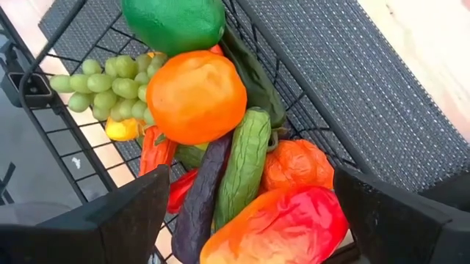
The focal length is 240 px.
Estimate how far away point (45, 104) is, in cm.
37.1
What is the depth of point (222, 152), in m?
0.214
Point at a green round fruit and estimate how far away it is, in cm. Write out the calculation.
Position in the image: (178, 26)
Edges: (130, 28), (224, 28)
Apparent size = 224 - 130 = 94 px
Actual size: about 7.1 cm
Depth = focal length * actual size / apparent size = 240 * 7.1 / 94 = 18.1 cm
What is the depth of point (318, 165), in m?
0.210
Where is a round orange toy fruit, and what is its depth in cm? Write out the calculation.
Position in the image: (196, 91)
Edges: (153, 118), (238, 76)
Apparent size = sqrt((238 - 153)^2 + (118 - 76)^2) = 95 px
Actual size: about 6.8 cm
Depth = focal length * actual size / apparent size = 240 * 6.8 / 95 = 17.2 cm
